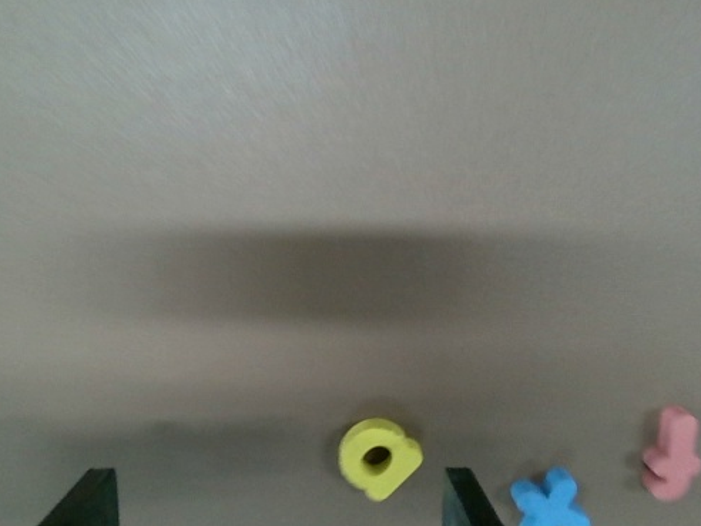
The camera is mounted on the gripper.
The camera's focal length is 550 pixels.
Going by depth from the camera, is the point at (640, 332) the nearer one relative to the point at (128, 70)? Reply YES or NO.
NO

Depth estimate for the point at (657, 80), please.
18.3 centimetres

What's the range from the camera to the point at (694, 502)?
21.8 centimetres

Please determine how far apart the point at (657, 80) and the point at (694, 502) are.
15.9 centimetres

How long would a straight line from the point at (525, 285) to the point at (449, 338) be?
3.2 centimetres

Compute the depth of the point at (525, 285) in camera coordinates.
19.4 centimetres

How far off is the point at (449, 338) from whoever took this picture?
19.5 centimetres

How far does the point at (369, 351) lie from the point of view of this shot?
19.3 centimetres

